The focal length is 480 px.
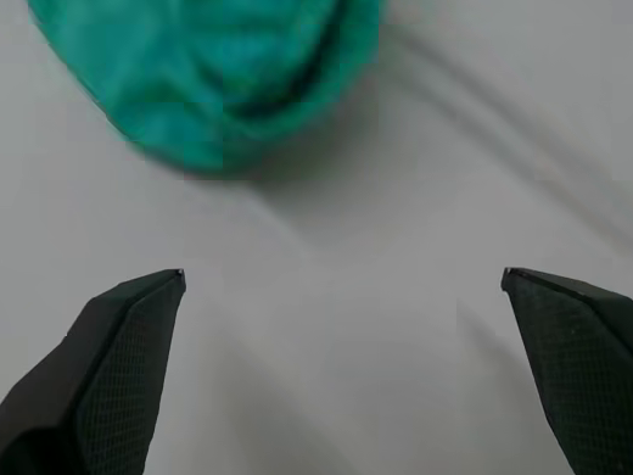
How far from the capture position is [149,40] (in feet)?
0.526

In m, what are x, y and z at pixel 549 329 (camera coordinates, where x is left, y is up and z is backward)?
(-0.042, -0.017, -0.089)

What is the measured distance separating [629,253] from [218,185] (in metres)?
0.145

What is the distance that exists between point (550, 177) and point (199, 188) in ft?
0.422

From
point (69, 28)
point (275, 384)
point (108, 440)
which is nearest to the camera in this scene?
point (108, 440)

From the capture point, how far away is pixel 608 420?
71 millimetres

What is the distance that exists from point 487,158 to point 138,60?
0.426 ft

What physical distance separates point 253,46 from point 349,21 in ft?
0.094

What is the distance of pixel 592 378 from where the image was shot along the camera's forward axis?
7.5 centimetres

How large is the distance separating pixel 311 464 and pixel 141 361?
0.219 ft

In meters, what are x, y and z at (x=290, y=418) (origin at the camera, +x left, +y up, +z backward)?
(0.007, -0.048, -0.127)

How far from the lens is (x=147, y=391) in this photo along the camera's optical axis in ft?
0.258

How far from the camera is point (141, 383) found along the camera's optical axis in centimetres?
7.6

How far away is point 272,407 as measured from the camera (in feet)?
0.415

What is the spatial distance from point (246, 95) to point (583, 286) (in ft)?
0.322

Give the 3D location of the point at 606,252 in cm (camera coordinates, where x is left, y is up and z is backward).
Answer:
(-9.7, -0.5, -16.5)

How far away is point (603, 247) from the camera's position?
0.543 feet

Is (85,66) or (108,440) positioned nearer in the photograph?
(108,440)

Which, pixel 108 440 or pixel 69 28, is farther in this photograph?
pixel 69 28

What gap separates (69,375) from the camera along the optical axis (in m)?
0.061

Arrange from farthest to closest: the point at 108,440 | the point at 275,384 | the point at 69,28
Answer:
the point at 69,28
the point at 275,384
the point at 108,440

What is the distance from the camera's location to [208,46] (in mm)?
136

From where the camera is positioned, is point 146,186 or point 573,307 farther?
point 146,186
